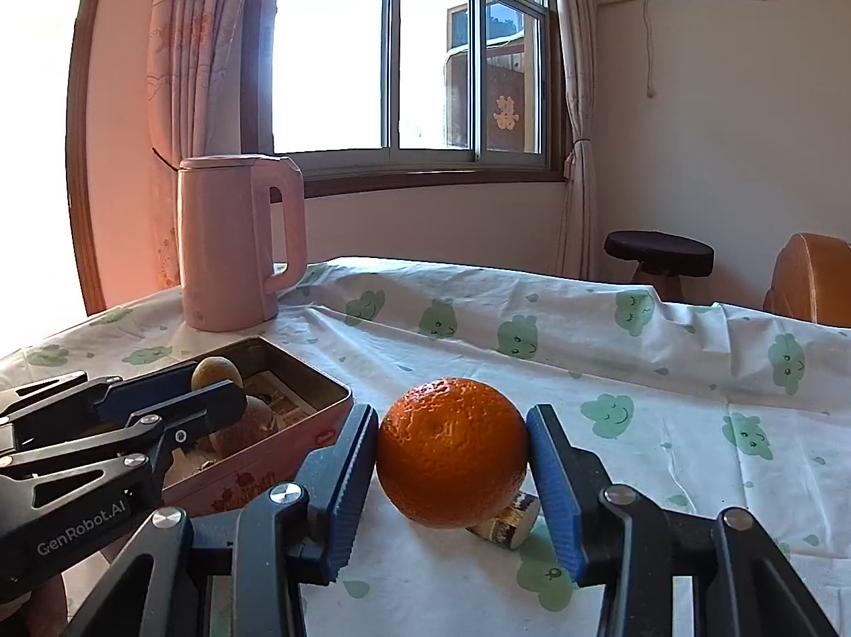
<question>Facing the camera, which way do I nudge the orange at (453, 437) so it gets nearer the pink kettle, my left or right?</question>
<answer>Right</answer>
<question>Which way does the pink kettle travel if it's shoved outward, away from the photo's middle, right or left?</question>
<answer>Left</answer>
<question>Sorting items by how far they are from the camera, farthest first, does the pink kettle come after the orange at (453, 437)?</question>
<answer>No</answer>
